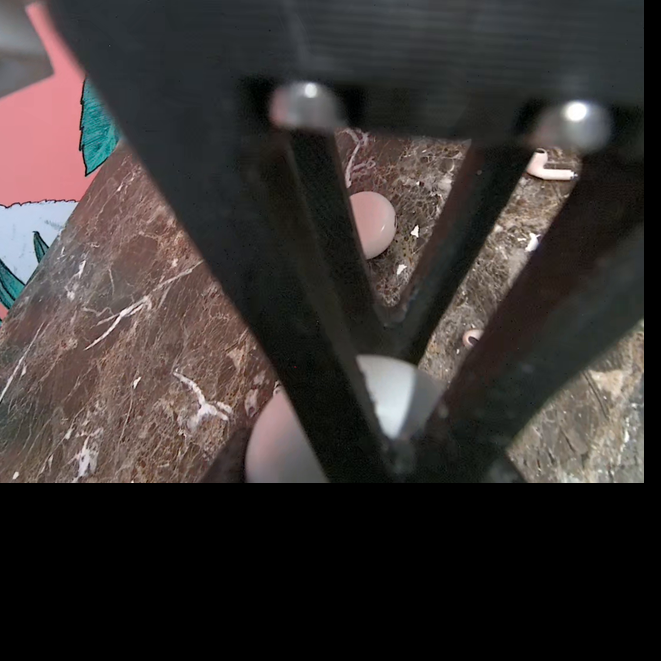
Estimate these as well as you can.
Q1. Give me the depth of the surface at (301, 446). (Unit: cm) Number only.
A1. 7.7

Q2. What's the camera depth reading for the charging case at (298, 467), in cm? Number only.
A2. 7.7

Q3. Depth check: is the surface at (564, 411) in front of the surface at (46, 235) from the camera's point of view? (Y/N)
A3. Y

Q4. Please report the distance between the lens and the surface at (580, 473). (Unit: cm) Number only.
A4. 18.7

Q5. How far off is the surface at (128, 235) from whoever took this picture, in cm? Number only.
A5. 45.3

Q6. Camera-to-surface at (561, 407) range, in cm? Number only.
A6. 20.0

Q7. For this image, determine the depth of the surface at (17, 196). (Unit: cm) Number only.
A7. 52.3

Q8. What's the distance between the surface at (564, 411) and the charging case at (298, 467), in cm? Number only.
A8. 18.4

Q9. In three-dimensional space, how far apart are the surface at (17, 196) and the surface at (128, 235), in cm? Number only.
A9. 18.1

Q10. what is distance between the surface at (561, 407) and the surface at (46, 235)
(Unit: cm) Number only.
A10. 60.2

